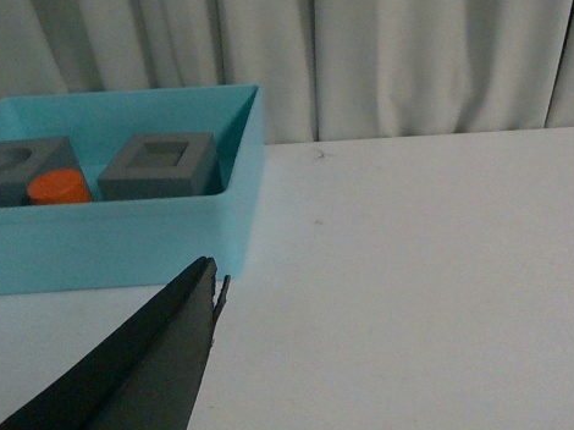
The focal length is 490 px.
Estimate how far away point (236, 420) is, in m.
0.345
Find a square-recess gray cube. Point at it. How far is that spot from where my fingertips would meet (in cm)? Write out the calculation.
Where the fingertips would meet: at (391, 261), depth ≈ 10.0 cm
Square-recess gray cube: at (155, 165), depth ≈ 48.7 cm
Forward = object depth − fingertip depth = 48.7 − 10.0 = 38.7 cm
Right of the fingertips ≈ -20.7 cm
Down from the fingertips ≈ -0.9 cm
Distance = √(forward² + right² + down²) = √(38.7² + (-20.7)² + (-0.9)²) = 43.9 cm
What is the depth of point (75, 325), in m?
0.419
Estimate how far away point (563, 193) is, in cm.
56.8
